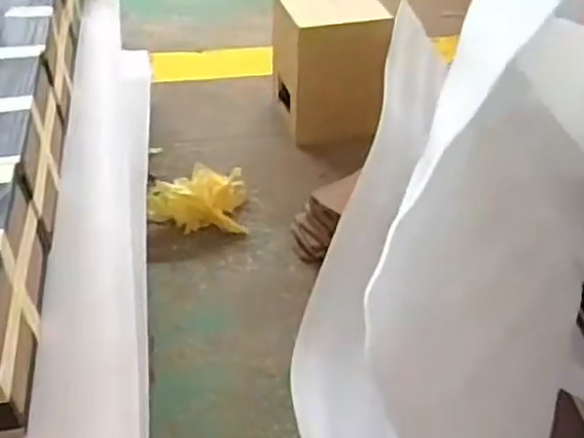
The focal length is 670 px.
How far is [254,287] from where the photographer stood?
3.812 ft

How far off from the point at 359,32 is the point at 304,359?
70.9cm

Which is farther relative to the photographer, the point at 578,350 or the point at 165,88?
the point at 165,88

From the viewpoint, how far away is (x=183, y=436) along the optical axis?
0.979 meters

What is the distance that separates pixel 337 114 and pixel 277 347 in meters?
0.520

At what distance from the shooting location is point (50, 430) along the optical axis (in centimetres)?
53.9

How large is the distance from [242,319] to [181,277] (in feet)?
0.514

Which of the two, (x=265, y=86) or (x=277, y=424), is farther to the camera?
(x=265, y=86)

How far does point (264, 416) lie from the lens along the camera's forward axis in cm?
98.8

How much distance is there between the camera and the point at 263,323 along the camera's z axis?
44.18 inches

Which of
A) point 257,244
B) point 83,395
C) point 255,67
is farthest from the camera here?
point 255,67

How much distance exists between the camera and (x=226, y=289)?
1171mm

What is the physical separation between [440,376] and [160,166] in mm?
1022

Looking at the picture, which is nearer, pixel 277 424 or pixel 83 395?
pixel 83 395

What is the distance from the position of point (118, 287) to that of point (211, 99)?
108.7cm

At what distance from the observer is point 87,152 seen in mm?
818

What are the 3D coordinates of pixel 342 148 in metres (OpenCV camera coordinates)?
(0.104, -0.144, 1.369)

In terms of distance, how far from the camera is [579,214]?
2.809 ft

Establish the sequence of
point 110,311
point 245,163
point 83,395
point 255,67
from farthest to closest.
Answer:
point 255,67 > point 245,163 > point 110,311 > point 83,395

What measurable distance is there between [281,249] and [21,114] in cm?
65.1

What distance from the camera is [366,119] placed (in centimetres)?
131.3

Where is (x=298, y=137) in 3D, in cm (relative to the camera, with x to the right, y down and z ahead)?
(1.5, -17.6, 145.2)

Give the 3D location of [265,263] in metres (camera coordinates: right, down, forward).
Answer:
(-0.046, 0.080, 1.195)
